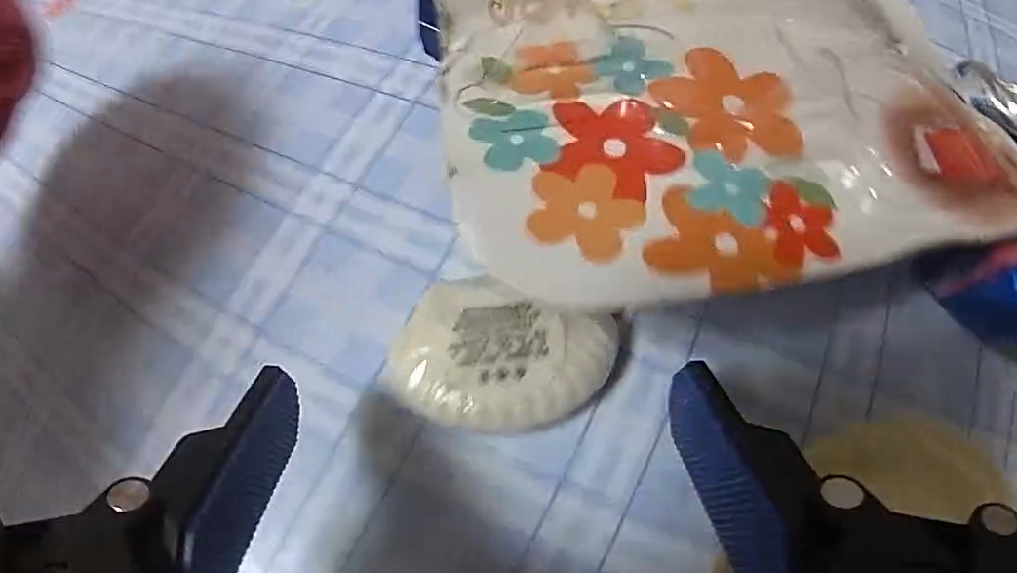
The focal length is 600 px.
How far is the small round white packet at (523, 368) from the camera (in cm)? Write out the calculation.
Real size ≈ 5.0 cm
Edges: (397, 332), (602, 391)
Size in the image = √((602 - 397)² + (391 - 332)²) = 213 px
Depth = focal length · real size / size in the image = 600 · 5.0 / 213 = 14.1 cm
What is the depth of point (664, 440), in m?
0.128
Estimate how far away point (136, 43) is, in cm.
22.7
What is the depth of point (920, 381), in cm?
12.4
